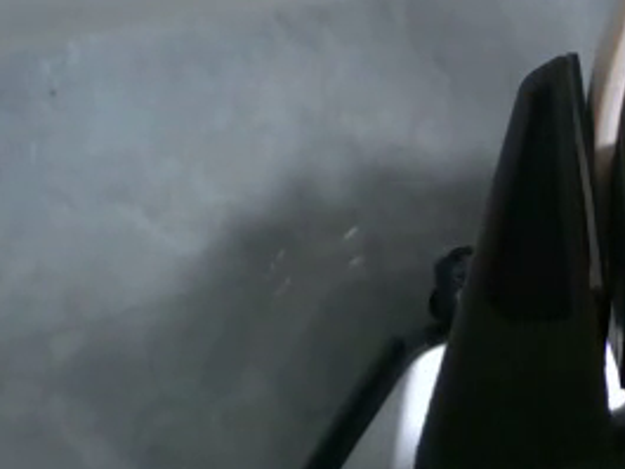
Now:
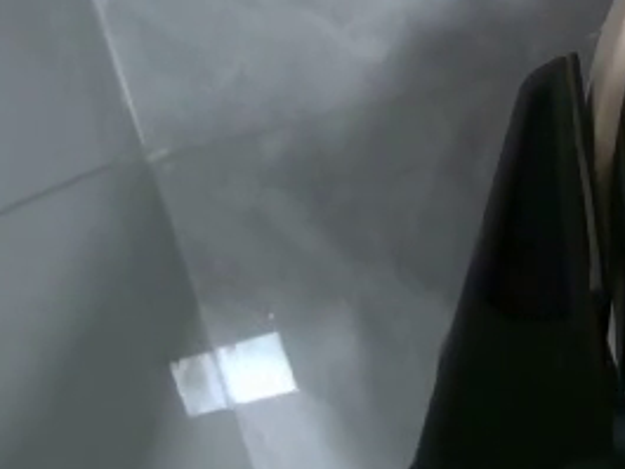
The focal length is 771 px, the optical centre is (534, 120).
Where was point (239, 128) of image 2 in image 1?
[26, 329]
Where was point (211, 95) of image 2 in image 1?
out of view
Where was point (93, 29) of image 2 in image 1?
out of view
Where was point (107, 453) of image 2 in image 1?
out of view
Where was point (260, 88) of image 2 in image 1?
[58, 284]
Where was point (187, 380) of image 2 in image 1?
out of view
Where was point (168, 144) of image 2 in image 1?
out of view
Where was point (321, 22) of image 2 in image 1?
[136, 216]
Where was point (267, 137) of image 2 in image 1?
[58, 338]
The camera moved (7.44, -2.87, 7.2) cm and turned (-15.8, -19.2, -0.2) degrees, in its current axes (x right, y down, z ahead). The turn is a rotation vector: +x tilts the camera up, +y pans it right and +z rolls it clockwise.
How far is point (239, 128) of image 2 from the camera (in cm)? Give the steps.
Match in image 1: (26, 329)
Lens distortion: too large to triangulate
Estimated depth: about 67.1 cm
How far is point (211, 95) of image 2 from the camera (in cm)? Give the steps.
Match in image 1: out of view, so can't triangulate
Estimated depth: about 66.2 cm
